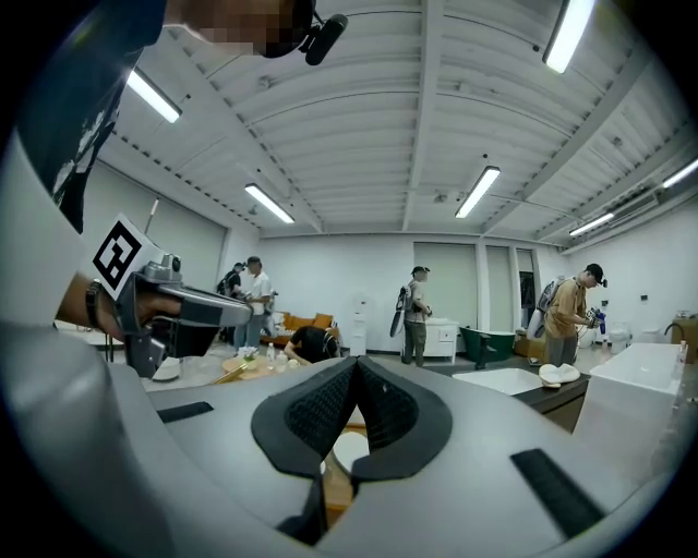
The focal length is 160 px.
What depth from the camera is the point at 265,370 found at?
117.9 cm

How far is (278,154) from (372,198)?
164.6 cm

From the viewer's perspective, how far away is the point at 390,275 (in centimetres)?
350.7

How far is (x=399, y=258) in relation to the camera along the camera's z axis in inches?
139.35

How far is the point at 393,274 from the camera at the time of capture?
350.5 centimetres

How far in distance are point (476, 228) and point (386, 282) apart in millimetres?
2409

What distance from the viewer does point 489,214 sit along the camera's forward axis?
8.736 feet

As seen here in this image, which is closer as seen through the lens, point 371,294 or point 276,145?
point 276,145

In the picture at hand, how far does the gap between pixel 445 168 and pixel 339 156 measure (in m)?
1.410

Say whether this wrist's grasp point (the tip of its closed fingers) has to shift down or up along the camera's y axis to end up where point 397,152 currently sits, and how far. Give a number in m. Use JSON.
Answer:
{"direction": "up", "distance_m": 1.601}

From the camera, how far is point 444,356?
9.668 ft

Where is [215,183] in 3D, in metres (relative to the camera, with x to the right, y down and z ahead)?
(-2.488, -1.675, 2.114)

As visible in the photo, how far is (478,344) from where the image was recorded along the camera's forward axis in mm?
2548

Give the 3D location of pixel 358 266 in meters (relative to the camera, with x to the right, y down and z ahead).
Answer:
(0.015, -0.283, 3.657)

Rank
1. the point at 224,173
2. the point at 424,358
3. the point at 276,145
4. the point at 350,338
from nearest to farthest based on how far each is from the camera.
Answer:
the point at 276,145 < the point at 224,173 < the point at 424,358 < the point at 350,338

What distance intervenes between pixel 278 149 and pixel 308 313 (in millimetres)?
3161

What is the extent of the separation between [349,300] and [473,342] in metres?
2.666

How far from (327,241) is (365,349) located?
2617mm

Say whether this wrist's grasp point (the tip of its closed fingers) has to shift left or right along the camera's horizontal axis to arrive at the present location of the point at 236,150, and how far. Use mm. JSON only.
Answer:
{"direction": "left", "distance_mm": 1585}

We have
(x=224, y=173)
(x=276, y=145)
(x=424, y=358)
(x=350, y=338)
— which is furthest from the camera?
(x=350, y=338)

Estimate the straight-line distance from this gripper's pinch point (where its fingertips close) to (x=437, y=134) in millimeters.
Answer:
2226

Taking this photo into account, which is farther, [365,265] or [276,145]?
[365,265]

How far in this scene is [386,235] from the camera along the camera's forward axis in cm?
367.4

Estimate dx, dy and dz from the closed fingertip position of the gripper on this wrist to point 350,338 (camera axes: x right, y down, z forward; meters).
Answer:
(-0.144, 1.222, 3.323)

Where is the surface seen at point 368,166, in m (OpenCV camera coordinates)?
(0.140, -1.528, 1.973)

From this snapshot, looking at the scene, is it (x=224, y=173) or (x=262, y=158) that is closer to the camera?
(x=262, y=158)

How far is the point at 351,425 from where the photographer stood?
427 mm
